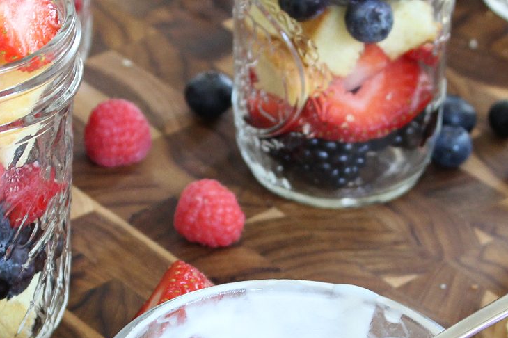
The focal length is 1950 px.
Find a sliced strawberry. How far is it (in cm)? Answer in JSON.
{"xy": [370, 104], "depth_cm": 62.3}
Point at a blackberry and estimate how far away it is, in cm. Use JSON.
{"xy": [326, 159], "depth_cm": 63.8}
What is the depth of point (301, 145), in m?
0.638
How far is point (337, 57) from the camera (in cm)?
60.9
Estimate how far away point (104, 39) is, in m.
0.740
